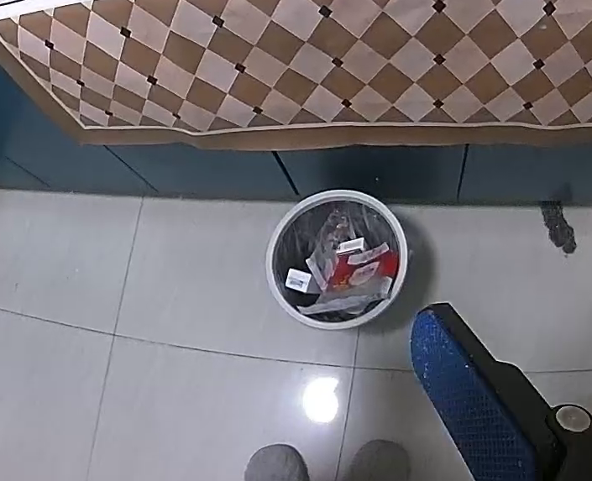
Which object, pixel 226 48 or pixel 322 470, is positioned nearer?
pixel 226 48

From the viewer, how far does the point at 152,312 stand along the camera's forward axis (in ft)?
4.069

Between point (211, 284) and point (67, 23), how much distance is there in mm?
777

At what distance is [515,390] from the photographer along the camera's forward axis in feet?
0.310

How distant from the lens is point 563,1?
17.29 inches

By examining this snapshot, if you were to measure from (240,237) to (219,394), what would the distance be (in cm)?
37.3

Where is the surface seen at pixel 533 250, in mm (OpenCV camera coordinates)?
(536, 39, 1088)

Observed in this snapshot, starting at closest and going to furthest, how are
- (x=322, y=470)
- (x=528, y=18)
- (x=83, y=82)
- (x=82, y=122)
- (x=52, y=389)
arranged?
1. (x=528, y=18)
2. (x=83, y=82)
3. (x=82, y=122)
4. (x=322, y=470)
5. (x=52, y=389)

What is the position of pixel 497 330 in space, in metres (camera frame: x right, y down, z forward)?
(0.440, 0.203, 1.063)

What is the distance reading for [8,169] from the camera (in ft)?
3.946

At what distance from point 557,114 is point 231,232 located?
83.0 centimetres

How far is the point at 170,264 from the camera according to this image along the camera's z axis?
49.81 inches

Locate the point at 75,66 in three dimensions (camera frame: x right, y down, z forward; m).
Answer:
(-0.292, -0.229, 0.622)

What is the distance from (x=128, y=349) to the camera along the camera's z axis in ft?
4.011

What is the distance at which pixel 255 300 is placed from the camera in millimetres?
1196

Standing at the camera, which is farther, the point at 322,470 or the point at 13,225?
the point at 13,225

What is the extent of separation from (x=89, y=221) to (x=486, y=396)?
4.573ft

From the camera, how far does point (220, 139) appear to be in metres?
0.755

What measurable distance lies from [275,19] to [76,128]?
44.7 centimetres

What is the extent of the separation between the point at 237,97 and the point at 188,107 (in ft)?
0.249

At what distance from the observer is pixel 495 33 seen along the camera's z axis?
499mm

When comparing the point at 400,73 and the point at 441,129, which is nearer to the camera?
the point at 400,73

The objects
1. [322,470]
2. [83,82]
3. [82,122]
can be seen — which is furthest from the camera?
[322,470]
